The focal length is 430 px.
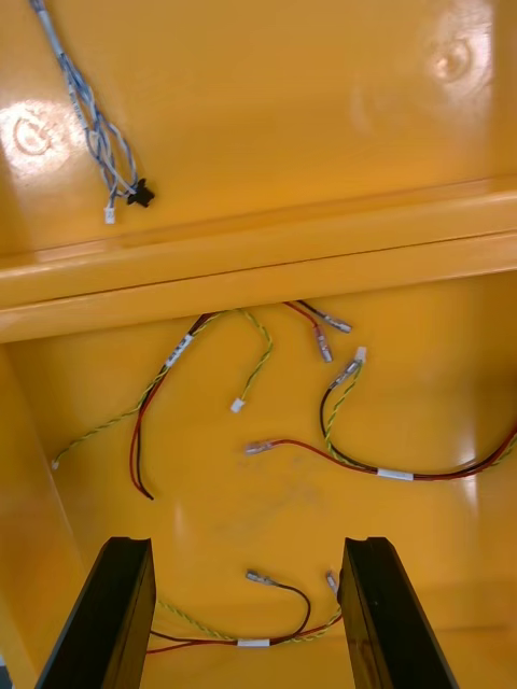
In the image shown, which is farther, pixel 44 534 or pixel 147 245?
pixel 44 534

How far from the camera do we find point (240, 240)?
165 millimetres

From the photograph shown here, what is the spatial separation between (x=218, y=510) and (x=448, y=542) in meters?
0.156

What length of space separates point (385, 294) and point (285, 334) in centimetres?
5.8

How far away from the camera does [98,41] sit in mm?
199

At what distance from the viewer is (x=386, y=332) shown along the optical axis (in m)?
0.239

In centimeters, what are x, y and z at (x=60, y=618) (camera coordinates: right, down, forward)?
(-12.3, 17.9, 27.4)

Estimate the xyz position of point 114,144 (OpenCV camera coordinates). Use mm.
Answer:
(-68, -101, 212)

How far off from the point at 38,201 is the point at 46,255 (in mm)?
34

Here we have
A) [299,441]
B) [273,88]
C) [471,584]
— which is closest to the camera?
[273,88]

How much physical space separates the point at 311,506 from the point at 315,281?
0.171 metres

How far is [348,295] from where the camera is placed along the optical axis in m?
0.233

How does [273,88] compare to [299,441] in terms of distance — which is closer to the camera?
[273,88]

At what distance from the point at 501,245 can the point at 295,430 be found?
0.493ft

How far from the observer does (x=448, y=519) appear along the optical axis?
277mm

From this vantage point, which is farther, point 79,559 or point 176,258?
point 79,559

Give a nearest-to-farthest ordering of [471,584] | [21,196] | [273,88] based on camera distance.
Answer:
[273,88]
[21,196]
[471,584]

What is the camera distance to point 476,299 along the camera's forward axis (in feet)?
0.760

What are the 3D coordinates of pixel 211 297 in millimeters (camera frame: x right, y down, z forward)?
(-15, -19, 172)

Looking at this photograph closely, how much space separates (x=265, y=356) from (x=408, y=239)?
10.9 centimetres

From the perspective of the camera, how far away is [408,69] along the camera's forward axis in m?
0.199

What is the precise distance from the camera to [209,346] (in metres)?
0.246

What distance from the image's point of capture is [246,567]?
295 millimetres
